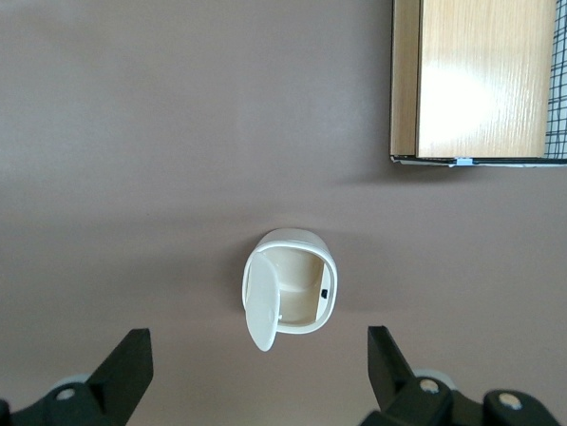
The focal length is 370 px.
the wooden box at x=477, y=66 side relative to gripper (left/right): right
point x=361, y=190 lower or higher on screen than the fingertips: higher
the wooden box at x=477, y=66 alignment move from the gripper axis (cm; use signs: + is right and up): 24.5, 17.8
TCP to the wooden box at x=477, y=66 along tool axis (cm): 32.3
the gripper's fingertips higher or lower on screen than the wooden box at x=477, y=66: lower
